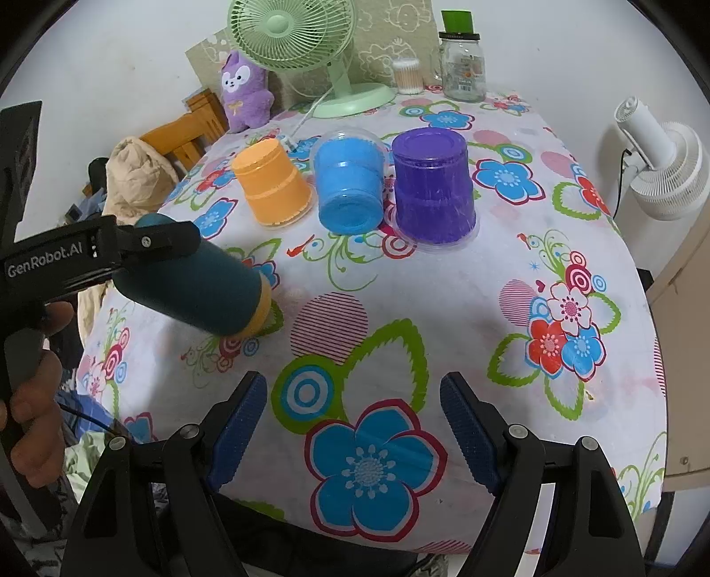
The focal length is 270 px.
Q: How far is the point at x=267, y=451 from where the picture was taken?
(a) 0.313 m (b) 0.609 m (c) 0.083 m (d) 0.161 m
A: d
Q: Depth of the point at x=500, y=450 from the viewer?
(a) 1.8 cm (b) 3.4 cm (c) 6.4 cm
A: c
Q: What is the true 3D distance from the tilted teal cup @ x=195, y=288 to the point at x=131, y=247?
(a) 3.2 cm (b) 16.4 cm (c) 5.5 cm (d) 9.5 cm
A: c
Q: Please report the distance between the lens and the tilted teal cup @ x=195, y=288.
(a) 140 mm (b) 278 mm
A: a
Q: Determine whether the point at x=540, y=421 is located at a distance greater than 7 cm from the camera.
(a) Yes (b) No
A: a
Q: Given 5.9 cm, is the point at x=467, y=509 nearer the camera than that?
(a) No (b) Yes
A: a
